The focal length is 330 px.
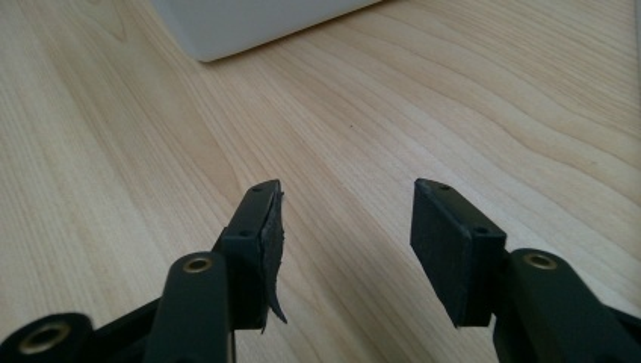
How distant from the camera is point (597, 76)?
144mm

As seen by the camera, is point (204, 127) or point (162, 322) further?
point (204, 127)

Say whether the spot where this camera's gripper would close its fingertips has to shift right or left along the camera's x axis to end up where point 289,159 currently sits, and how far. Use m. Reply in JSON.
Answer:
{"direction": "left", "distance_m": 0.022}

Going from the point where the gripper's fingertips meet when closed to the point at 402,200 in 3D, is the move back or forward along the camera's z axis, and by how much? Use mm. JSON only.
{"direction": "forward", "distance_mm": 19}

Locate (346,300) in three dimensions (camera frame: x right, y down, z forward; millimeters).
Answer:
(10, 43, 118)

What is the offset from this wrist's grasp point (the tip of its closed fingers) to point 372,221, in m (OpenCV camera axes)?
(0.012, 0.009, 0.017)

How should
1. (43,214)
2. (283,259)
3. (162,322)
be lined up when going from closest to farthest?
1. (162,322)
2. (283,259)
3. (43,214)

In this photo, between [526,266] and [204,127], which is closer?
[526,266]

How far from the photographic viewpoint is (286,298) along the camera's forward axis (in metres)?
0.121

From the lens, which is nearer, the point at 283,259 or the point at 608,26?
the point at 283,259

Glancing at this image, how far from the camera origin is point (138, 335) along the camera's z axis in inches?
2.50

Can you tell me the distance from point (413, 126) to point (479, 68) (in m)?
0.045

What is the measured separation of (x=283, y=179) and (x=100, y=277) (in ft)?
0.278

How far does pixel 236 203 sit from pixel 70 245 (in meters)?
0.075

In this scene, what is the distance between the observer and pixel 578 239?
117 mm

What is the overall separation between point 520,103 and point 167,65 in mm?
180

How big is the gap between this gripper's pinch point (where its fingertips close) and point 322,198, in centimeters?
2.5

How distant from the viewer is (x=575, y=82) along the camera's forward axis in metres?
0.145

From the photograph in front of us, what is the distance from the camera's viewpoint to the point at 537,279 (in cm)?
6.1

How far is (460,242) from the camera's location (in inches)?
2.78

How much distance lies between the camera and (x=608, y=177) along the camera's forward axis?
12.5 cm

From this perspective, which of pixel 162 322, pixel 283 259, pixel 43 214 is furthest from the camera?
pixel 43 214

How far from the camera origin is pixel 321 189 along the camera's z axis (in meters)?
0.138

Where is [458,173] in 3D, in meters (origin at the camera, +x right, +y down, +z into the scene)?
(0.056, -0.003, 0.133)

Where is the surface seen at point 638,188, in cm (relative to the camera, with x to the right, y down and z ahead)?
(11.9, 0.3, 12.2)

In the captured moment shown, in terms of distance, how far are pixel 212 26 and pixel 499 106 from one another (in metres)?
0.135

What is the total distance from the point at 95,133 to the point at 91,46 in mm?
69
